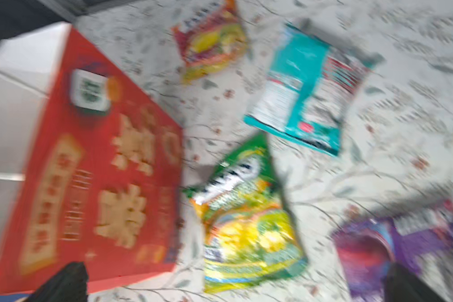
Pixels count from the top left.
<question>Making a two-panel strip of the purple packet at (402, 241) and the orange-pink packet at (208, 44) arranged as they are in the photo, which panel goes on the right, the purple packet at (402, 241) or the orange-pink packet at (208, 44)?</question>
<answer>the purple packet</answer>
<question>Which way should a wrist camera swing, right or left, to re-center its view from the teal-white packet at (309, 87) to the orange-pink packet at (208, 44)?</question>
<answer>left</answer>
<question>Excluding the object nearer the right edge of the view, which one remains, the green-yellow packet at (247, 222) or the purple packet at (402, 241)?</question>
<answer>the green-yellow packet</answer>
<question>If the teal-white packet at (309, 87) must end up exactly halfway across the photo, which way does it travel, right or left?</question>
<answer>left</answer>
